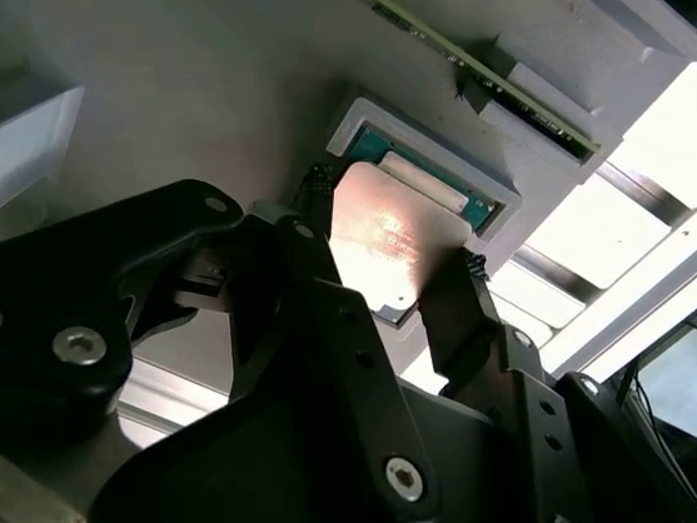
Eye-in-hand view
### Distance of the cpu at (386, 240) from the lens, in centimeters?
14.7 cm

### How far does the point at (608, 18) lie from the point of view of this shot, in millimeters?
127 mm

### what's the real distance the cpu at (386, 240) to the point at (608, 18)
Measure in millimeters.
82 mm

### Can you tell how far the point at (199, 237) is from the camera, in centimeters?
9.9 cm

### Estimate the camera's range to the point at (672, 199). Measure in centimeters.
16.4 cm

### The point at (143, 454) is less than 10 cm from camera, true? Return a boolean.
true

